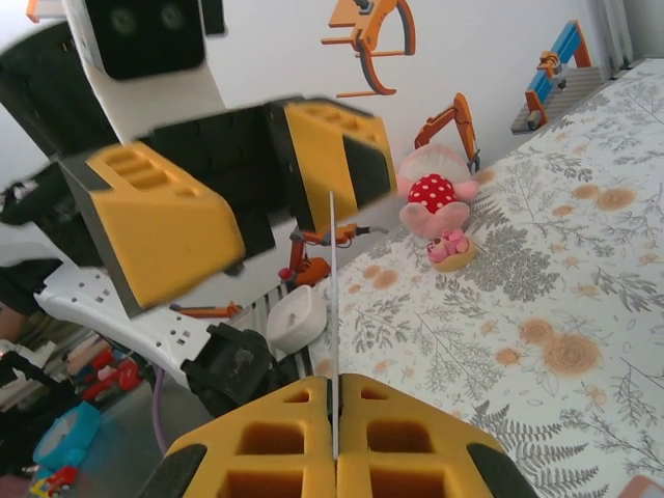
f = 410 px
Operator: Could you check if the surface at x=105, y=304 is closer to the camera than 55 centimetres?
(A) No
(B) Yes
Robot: B
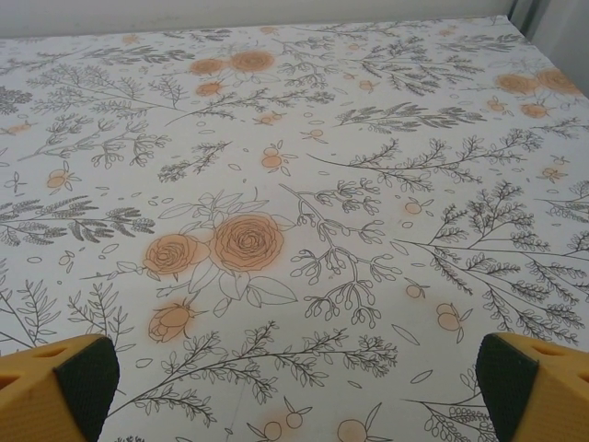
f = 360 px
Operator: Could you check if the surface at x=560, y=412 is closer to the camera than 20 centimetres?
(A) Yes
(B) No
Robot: A
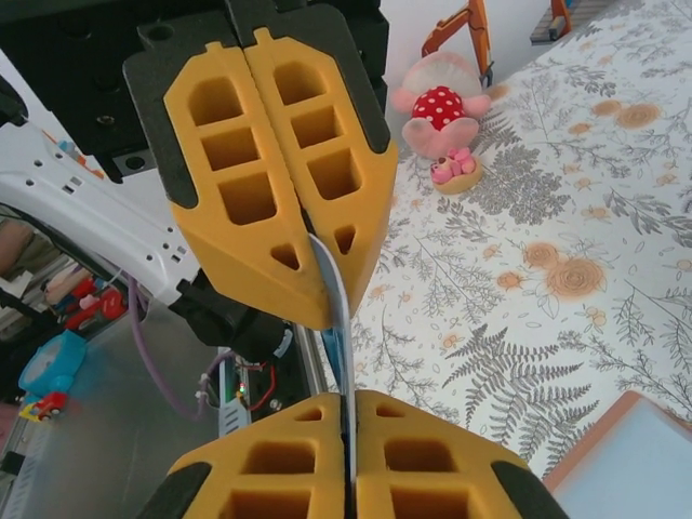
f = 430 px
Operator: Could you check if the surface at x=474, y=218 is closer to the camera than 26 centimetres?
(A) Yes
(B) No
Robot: B
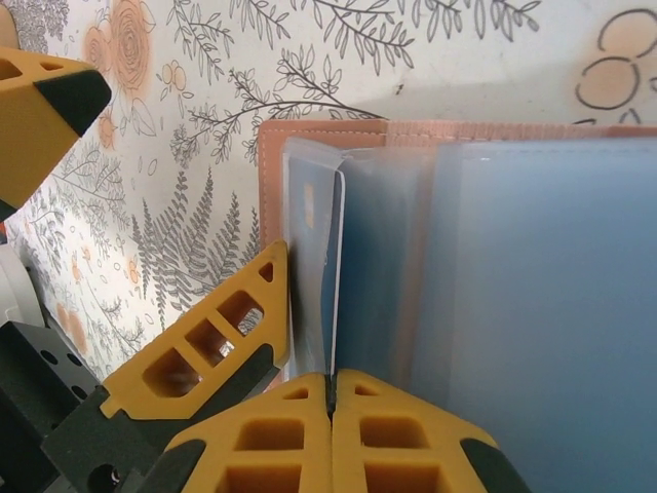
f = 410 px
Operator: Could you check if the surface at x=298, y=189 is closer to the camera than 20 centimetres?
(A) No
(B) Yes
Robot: B
